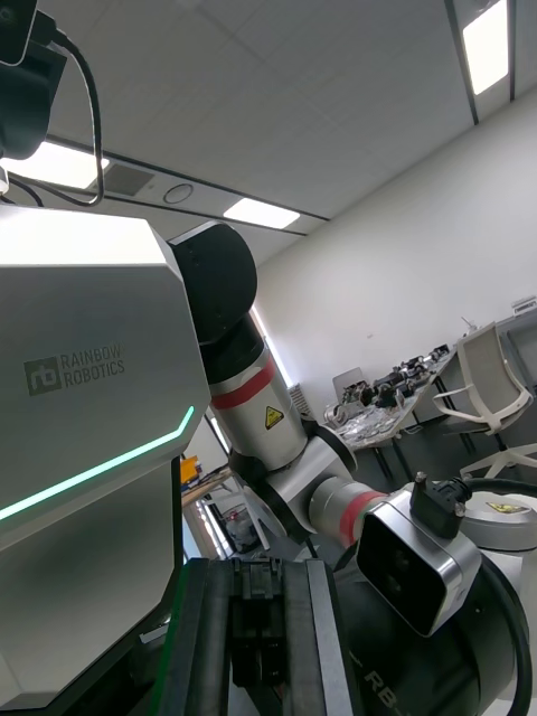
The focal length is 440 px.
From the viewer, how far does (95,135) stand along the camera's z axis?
1.015 ft

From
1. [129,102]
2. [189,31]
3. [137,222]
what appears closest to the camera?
[137,222]

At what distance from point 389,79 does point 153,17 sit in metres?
1.949

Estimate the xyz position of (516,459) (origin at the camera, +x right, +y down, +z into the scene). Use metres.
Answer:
(1.609, 0.635, 2.763)

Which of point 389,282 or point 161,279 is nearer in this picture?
point 161,279

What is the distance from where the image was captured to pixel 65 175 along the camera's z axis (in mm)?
2780

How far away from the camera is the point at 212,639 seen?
0.080 metres

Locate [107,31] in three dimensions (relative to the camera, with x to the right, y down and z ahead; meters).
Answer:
(-0.740, -1.572, 2.086)

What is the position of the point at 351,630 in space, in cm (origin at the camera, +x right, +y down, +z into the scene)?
(4.2, 12.6, 20.3)

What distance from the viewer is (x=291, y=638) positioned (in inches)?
3.18

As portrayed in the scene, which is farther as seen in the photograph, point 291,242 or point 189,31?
point 291,242

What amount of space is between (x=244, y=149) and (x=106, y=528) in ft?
12.059

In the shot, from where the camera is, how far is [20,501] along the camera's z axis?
18.7 cm

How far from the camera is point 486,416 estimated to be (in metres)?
2.662

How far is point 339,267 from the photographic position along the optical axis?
221.45 inches

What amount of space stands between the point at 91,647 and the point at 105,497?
3.11 inches

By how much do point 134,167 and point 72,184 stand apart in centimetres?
49.0

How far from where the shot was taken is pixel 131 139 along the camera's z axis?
9.430ft

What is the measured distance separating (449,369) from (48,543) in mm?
4151

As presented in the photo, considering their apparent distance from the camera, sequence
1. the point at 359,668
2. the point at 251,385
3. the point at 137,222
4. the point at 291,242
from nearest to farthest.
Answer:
the point at 359,668, the point at 137,222, the point at 251,385, the point at 291,242

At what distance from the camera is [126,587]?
0.800 ft

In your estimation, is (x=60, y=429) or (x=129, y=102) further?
(x=129, y=102)

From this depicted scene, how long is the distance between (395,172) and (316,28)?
8.758ft
